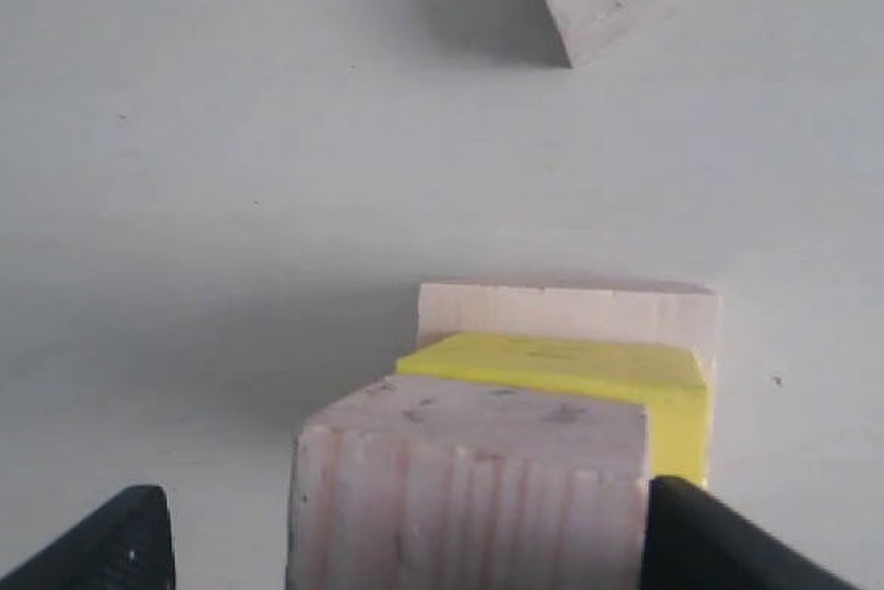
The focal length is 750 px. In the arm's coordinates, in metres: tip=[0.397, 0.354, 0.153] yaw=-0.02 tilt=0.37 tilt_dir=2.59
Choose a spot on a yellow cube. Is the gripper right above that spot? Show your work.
Yellow cube: at (656, 376)
Going straight down, the gripper lands at: (405, 537)
Offset right in the picture ≈ 0.038 m
Offset up in the picture ≈ 0.020 m
Picture right, in the arm's axes = (cos(yaw), sin(yaw)) = (cos(-0.02), sin(-0.02)) = (1.000, -0.020)
Picture up, in the arm's axes = (-sin(yaw), cos(yaw)) = (0.020, 1.000)
Move = offset right · picture right + offset up · picture up = 0.038 · (1.000, -0.020) + 0.020 · (0.020, 1.000) = (0.038, 0.019) m
Goal = tip + move = (0.397, 0.354) + (0.038, 0.019) = (0.435, 0.373) m
Distance to move = √(0.038² + 0.019²) = 0.042 m
Lined up (within 0.02 m)? 0.042 ≥ 0.02, so no
